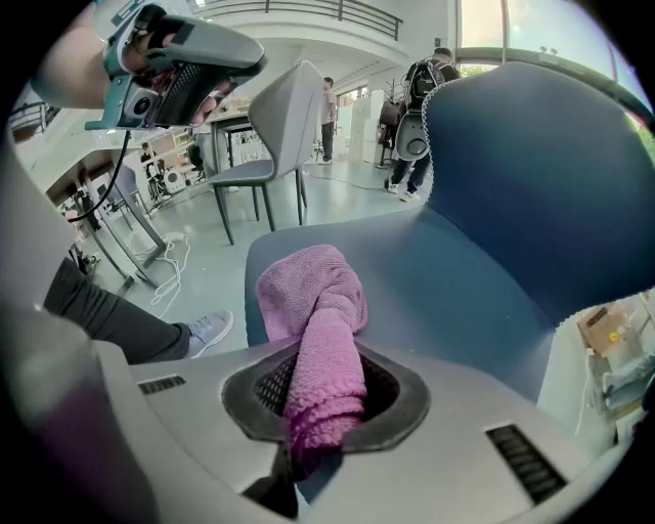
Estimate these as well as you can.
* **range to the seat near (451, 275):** 7 inches
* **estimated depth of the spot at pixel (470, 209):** 8 inches
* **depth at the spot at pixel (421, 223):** 10 inches
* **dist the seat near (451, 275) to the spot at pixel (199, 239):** 53 inches
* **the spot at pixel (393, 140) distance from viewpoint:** 90 inches
